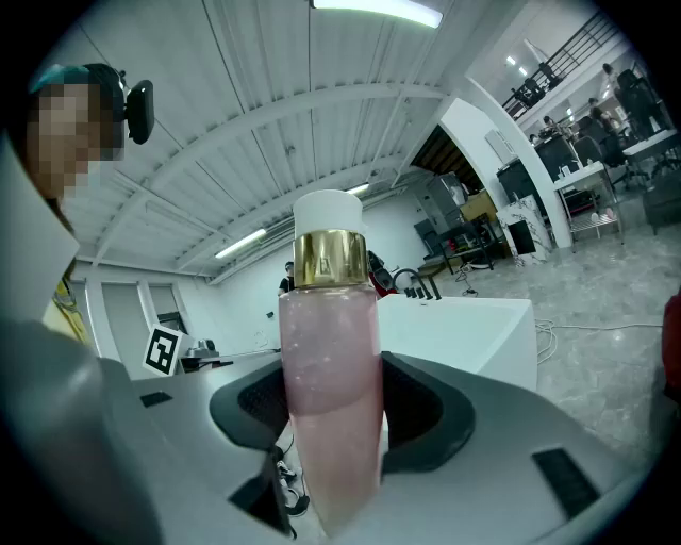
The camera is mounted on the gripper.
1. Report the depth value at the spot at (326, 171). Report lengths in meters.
2.7 m
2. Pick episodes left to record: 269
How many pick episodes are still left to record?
269 episodes
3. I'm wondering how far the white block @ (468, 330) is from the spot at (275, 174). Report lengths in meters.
2.8 m
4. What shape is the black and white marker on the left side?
It's square.
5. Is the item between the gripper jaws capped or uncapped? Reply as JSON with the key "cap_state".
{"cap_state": "capped"}
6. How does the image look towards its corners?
The corners go dark, with heavy fisheye distortion towards the edges.
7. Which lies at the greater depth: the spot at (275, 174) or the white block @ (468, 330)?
The spot at (275, 174)
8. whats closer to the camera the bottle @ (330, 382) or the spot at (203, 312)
The bottle @ (330, 382)
